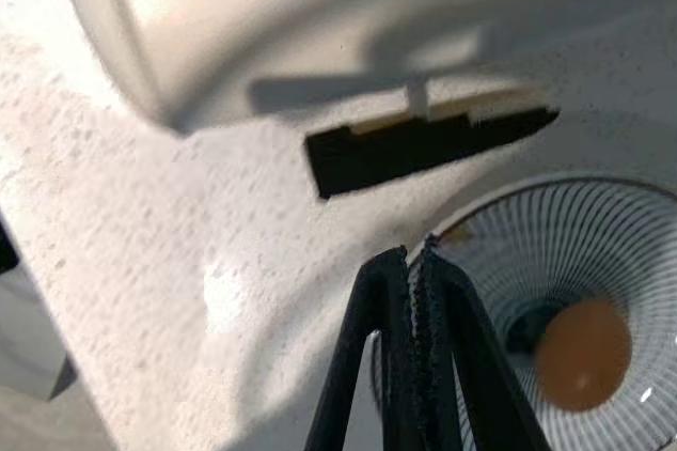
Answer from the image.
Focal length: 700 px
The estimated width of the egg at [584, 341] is 1.7 inches.
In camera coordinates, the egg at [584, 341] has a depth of 12.6 inches.
